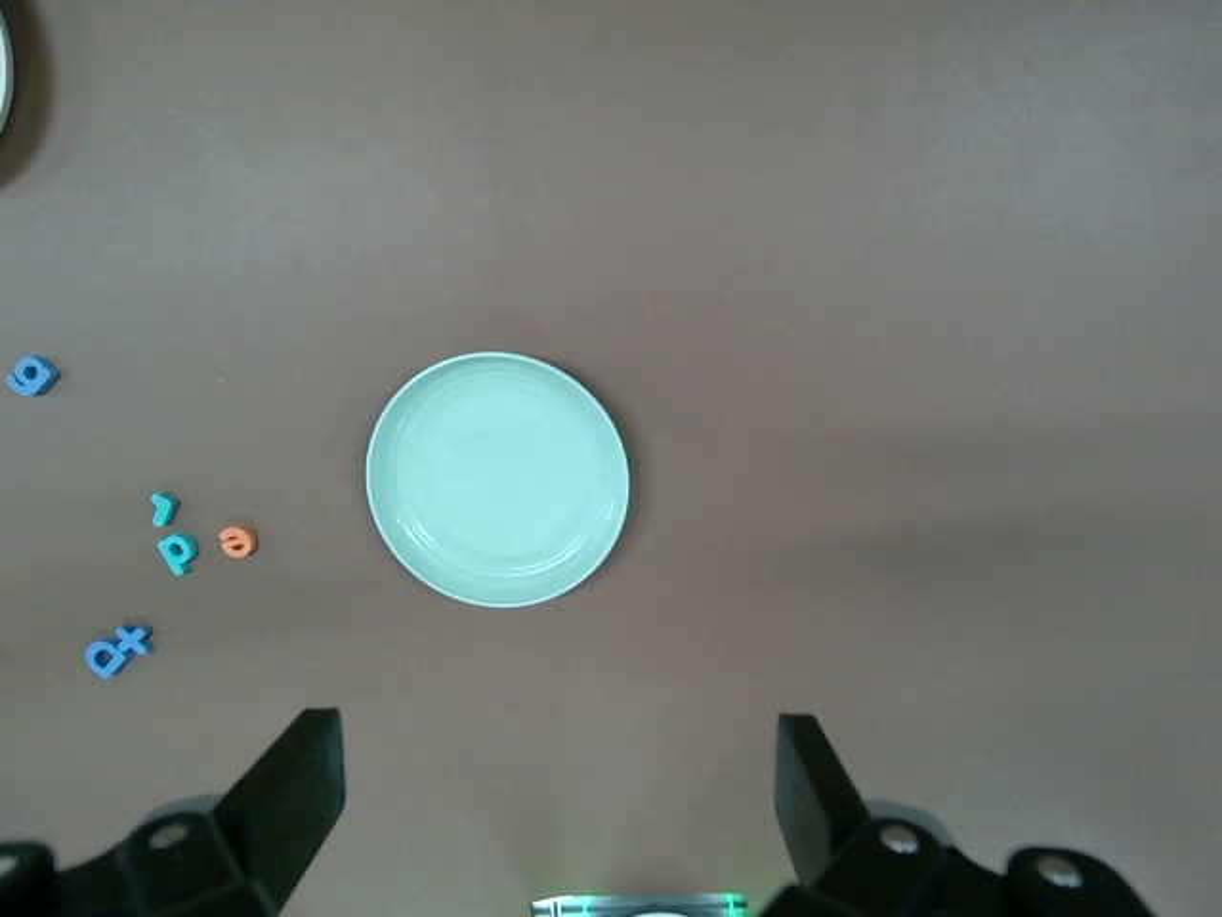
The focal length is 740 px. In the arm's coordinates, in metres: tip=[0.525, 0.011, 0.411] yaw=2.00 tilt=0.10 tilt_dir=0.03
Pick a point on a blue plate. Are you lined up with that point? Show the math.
Blue plate: at (499, 463)
Where the gripper would land: (615, 434)
Error right in the image ≈ -0.091 m
Error up in the image ≈ -0.026 m
Image right, in the arm's axes = (cos(yaw), sin(yaw)) = (cos(2.00), sin(2.00)) = (-0.416, 0.909)
Image up, in the arm's axes = (-sin(yaw), cos(yaw)) = (-0.909, -0.416)
Move = error right · image right + error up · image up = -0.091 · (-0.416, 0.909) + (-0.026) · (-0.909, -0.416) = (0.061, -0.072) m
New position = tip + move = (0.525, 0.011) + (0.061, -0.072) = (0.586, -0.061) m
Distance to move = √(0.061² + (-0.072)²) = 0.094 m
Lined up (within 0.02 m)? 0.094 ≥ 0.02, so no
